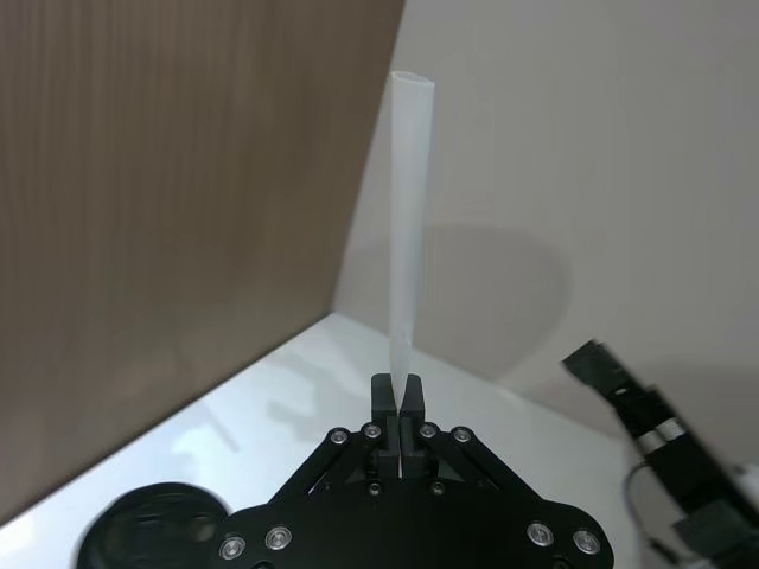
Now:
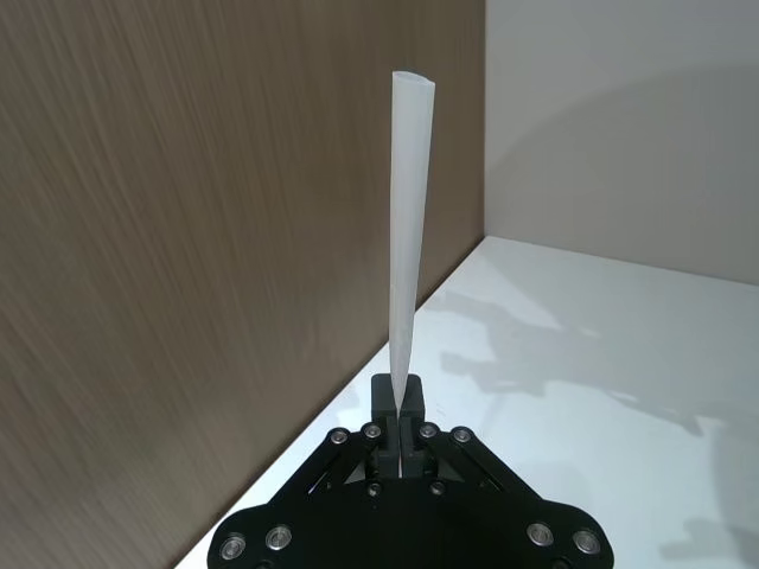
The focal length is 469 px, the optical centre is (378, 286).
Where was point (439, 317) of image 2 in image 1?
[276, 370]
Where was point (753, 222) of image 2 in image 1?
[521, 347]
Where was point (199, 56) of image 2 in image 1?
[142, 111]
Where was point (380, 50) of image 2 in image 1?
[283, 144]
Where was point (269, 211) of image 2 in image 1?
[156, 243]
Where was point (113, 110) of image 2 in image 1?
[58, 131]
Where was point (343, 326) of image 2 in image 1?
[188, 358]
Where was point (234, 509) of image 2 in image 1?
[28, 513]
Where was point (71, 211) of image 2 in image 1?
out of view
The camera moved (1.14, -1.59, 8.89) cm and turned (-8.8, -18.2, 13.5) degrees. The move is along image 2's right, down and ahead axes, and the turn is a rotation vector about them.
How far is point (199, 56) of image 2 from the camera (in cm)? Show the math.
In image 1: (142, 111)
Lens distortion: small
Without the rotation = (142, 111) rotated by (8.8, 18.2, -13.5) degrees = (259, 91)
Shift in x = 259 - 199 = 60 px
Pixels from centre = 259 - 378 = -119 px
Depth = (focal length * move right - pixels from centre * move ahead) / shift = (469 * 1.14 - (-119) * 8.89) / 60 = (534.66 - (-1057.91)) / 60 = 1592.57 / 60 = 26.5 cm
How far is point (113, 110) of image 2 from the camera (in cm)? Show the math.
In image 1: (58, 131)
Lens distortion: small
Without the rotation = (58, 131) rotated by (8.8, 18.2, -13.5) degrees = (202, 134)
Shift in x = 202 - 113 = 89 px
Pixels from centre = 202 - 378 = -176 px
Depth = (focal length * move right - pixels from centre * move ahead) / shift = (469 * 1.14 - (-176) * 8.89) / 89 = (534.66 - (-1564.64)) / 89 = 2099.3 / 89 = 23.6 cm
